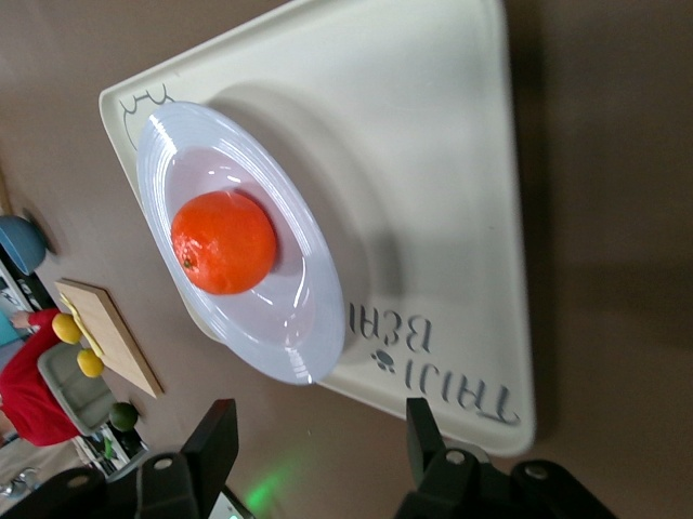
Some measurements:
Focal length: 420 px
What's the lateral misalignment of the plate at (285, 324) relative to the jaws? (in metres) 0.038 meters left.
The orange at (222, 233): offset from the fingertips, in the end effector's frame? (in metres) 0.070 meters left, then 0.065 meters up, then 0.116 meters forward.
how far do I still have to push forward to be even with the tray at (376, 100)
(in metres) Approximately 0.058 meters.
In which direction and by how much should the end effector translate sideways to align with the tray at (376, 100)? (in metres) 0.025 meters right.
